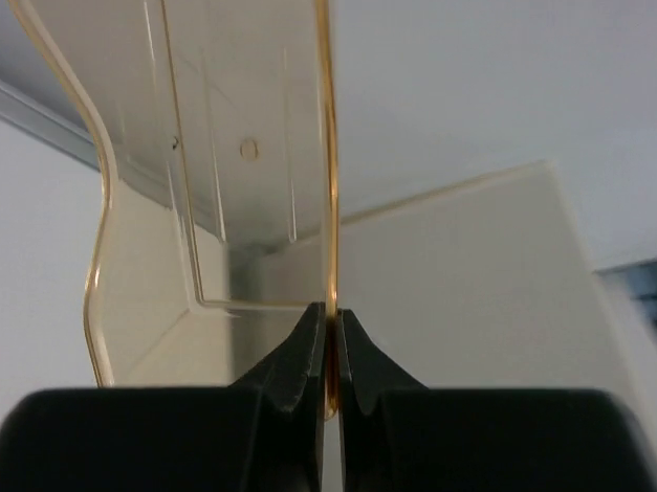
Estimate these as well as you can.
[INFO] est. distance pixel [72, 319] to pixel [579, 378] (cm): 64
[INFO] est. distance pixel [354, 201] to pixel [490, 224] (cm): 24
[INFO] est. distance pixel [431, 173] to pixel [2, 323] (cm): 57
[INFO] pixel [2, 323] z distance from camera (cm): 34
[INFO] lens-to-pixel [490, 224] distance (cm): 70
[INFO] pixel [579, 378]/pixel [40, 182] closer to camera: pixel [40, 182]
